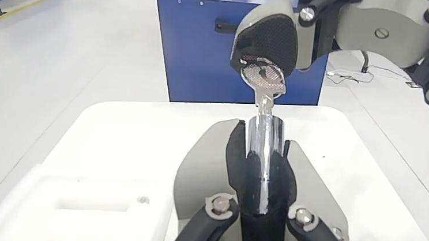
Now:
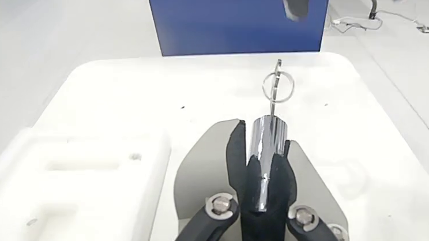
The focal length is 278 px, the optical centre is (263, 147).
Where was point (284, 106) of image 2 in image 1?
hidden
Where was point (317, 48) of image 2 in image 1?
[315, 103]
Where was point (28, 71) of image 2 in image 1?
[30, 101]
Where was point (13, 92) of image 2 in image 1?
[13, 120]
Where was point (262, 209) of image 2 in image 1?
moved
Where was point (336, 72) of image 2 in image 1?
[332, 126]
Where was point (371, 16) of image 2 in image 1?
[363, 70]
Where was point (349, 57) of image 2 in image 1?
[342, 106]
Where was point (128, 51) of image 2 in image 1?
[131, 89]
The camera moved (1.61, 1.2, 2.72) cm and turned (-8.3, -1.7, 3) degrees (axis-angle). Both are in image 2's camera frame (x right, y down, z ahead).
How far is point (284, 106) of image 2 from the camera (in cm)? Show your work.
Same point in image 1: hidden, so can't triangulate
Estimated depth ~ 49.6 cm
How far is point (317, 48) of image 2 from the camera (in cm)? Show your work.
Same point in image 1: (315, 103)
Lens distortion: small
Without the rotation = (315, 103) rotated by (8.3, 1.7, -3) degrees = (322, 57)
Shift in y = 57 - 48 = 9 px, too small to triangulate
Estimated depth ~ 68.1 cm
